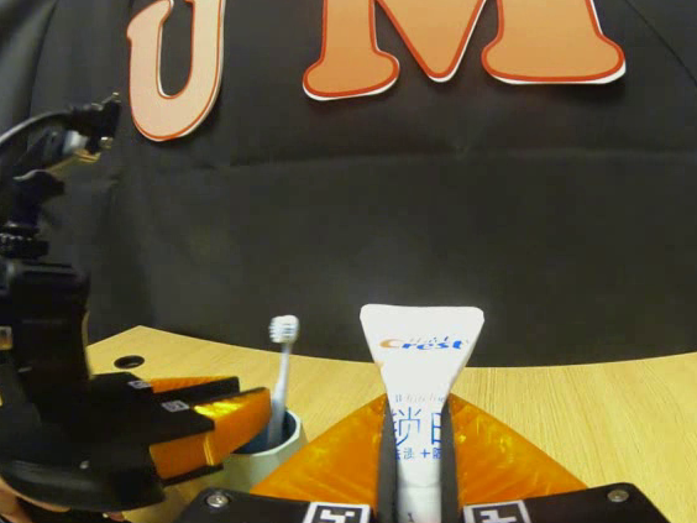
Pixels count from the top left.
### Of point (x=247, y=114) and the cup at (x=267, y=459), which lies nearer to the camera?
The cup at (x=267, y=459).

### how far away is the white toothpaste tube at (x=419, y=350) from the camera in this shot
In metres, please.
0.154 metres.

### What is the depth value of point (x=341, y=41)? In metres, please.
0.392 metres.

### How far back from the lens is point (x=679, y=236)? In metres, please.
0.311 metres.

